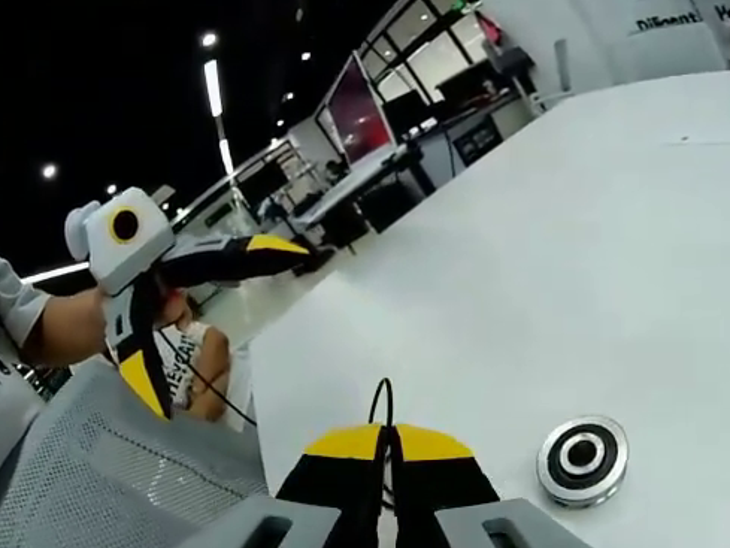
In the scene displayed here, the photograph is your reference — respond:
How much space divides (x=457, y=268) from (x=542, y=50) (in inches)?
92.97

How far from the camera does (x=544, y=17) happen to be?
54.07 inches

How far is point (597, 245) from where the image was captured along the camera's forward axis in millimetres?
211

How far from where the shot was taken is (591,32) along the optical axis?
115.4 cm

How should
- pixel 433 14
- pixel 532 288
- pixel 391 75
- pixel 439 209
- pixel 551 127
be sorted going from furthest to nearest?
pixel 391 75 → pixel 433 14 → pixel 551 127 → pixel 439 209 → pixel 532 288

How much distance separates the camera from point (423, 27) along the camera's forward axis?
303.1 cm

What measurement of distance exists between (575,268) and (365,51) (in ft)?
16.172

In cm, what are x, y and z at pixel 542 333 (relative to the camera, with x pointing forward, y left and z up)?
(18.4, -11.8, -4.1)

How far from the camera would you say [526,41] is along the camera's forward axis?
1.652m

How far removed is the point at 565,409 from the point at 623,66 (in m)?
2.228

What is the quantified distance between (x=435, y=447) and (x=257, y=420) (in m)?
0.281

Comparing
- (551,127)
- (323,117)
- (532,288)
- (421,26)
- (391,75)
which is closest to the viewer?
(532,288)

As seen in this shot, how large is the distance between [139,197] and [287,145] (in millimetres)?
5145

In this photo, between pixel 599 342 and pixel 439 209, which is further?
pixel 439 209

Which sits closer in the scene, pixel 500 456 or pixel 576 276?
pixel 500 456

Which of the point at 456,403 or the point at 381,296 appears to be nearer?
the point at 456,403

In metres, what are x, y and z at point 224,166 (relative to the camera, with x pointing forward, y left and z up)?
(4.844, 2.454, 1.828)

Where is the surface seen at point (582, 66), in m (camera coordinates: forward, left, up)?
(1.365, -1.411, 1.382)

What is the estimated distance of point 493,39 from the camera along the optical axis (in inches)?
71.80

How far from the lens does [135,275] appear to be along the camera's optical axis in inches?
8.09

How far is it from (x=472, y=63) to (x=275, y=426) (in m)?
3.902

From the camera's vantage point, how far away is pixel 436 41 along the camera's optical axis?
3.058m

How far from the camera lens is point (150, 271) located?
22.0 centimetres
